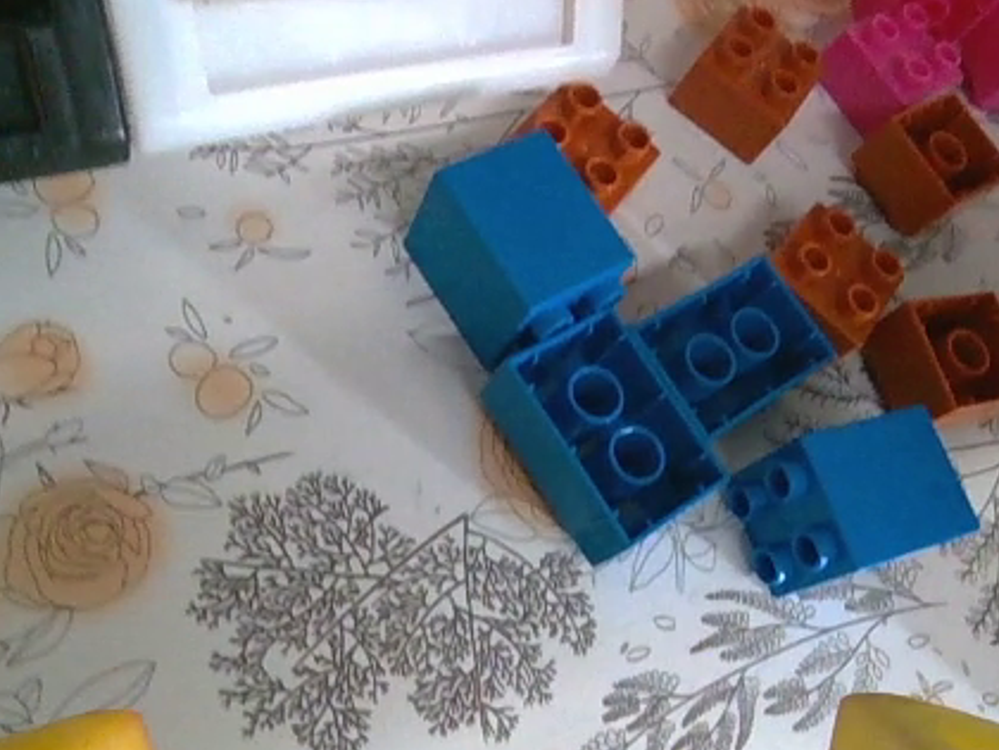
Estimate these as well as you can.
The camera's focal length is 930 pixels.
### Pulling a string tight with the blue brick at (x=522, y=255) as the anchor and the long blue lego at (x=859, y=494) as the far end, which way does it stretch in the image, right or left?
Right.

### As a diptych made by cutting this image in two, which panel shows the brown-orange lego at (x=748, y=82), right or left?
Right.

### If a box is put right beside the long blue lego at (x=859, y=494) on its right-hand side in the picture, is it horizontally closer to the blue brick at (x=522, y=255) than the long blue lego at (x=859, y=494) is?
No.

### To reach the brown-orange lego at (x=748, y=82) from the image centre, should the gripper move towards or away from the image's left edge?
Away from.

